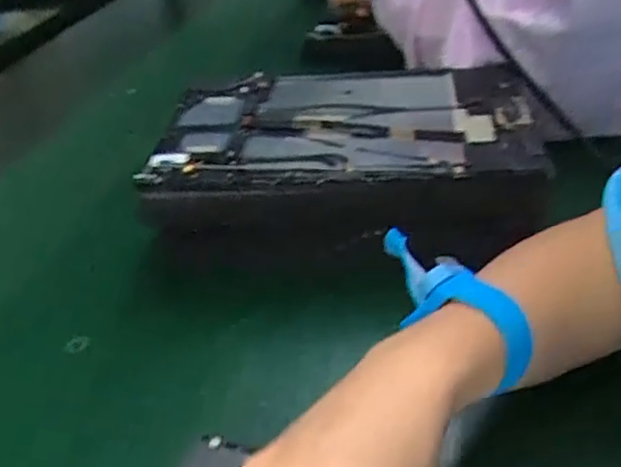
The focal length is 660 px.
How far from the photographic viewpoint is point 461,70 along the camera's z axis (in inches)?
18.75

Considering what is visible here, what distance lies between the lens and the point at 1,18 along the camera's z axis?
3.696 feet

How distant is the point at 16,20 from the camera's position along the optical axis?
1.139 meters

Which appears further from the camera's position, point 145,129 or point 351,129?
point 145,129

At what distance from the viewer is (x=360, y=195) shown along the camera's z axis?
0.379 metres

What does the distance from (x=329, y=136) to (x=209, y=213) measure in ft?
0.300

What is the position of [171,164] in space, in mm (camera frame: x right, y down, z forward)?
(-86, -42, 405)

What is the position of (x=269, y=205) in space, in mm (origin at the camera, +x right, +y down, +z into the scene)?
(-24, -17, 389)

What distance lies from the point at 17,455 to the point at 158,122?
2.189ft

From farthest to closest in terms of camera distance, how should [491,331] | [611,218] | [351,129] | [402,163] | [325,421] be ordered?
[351,129]
[402,163]
[611,218]
[491,331]
[325,421]

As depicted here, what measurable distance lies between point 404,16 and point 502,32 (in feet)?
0.459

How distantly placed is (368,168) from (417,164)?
2.8 centimetres

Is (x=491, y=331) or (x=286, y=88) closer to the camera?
(x=491, y=331)

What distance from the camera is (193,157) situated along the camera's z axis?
1.339ft

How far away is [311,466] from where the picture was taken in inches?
7.56

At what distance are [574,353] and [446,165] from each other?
0.129 m

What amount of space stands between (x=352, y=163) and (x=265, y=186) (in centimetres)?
5.3

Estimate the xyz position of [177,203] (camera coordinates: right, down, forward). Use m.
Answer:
(-0.079, -0.018, 0.394)

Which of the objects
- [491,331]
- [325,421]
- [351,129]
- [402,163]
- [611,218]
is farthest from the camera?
[351,129]

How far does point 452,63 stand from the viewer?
49.2cm

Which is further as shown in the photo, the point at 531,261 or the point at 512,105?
the point at 512,105

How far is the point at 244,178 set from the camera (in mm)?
390

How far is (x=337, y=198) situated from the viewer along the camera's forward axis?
1.253ft
